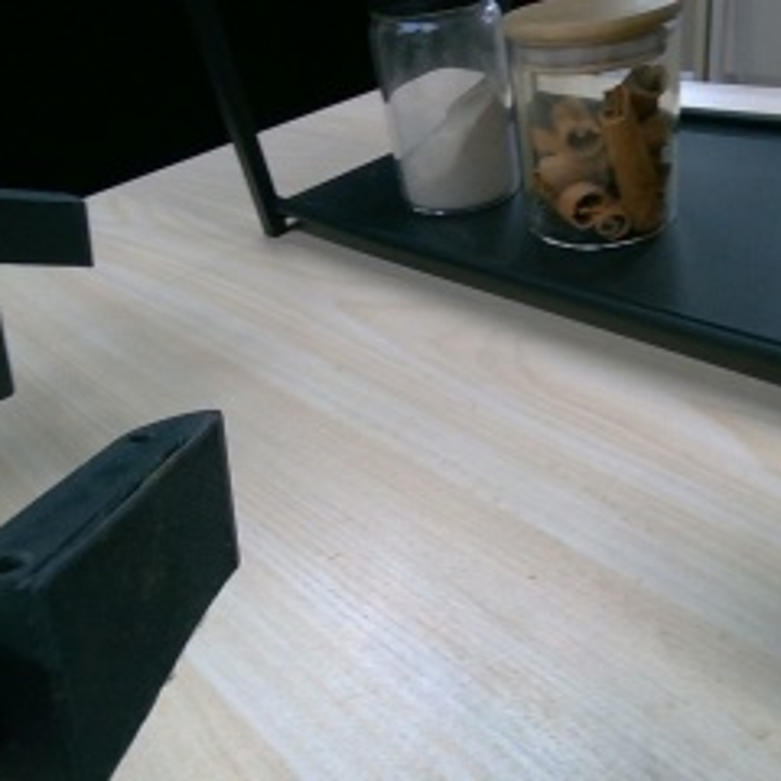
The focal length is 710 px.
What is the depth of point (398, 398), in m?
0.234
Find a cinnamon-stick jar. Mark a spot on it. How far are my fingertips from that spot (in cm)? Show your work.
Where the fingertips would meet: at (540, 433), depth ≈ 11.2 cm
Cinnamon-stick jar: at (593, 47), depth ≈ 23.1 cm
Forward = object depth − fingertip depth = 23.1 − 11.2 = 11.9 cm
Right of the fingertips ≈ 2.7 cm
Down from the fingertips ≈ -12.0 cm
Distance = √(forward² + right² + down²) = √(11.9² + 2.7² + (-12.0)²) = 17.1 cm
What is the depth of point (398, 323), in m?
0.274
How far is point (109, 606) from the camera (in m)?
0.065
